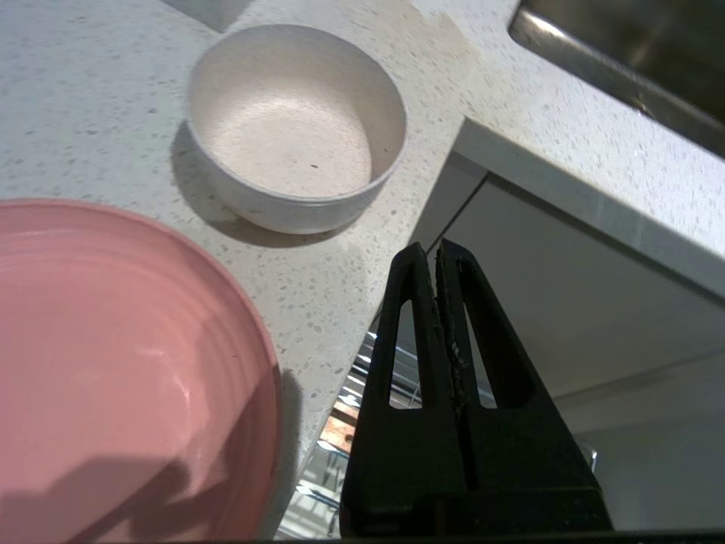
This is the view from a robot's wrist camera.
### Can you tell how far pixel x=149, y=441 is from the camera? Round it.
Roughly 23 cm.

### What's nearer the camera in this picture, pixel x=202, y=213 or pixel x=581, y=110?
Pixel x=202, y=213.

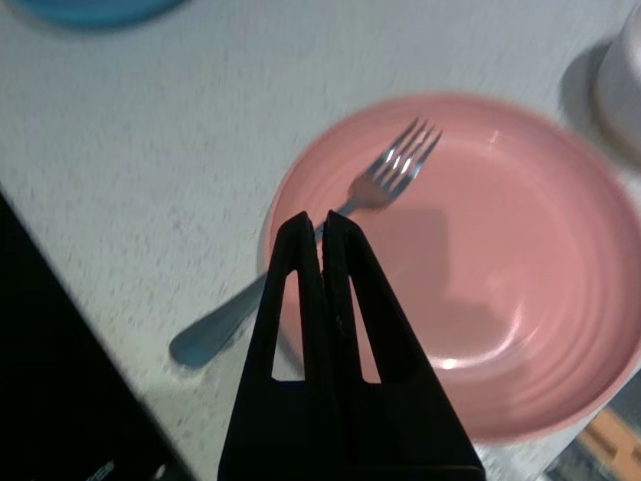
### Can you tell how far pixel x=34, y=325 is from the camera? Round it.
Roughly 26 cm.

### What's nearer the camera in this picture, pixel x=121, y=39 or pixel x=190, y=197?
Pixel x=190, y=197.

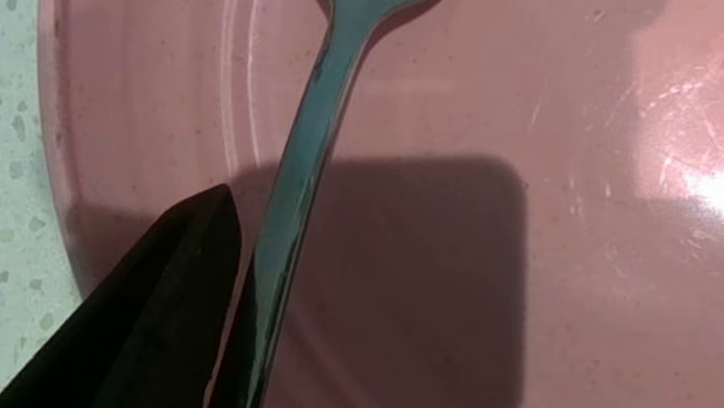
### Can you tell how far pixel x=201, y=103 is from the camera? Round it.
Roughly 13 cm.

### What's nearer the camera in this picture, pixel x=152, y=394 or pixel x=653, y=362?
Pixel x=152, y=394.

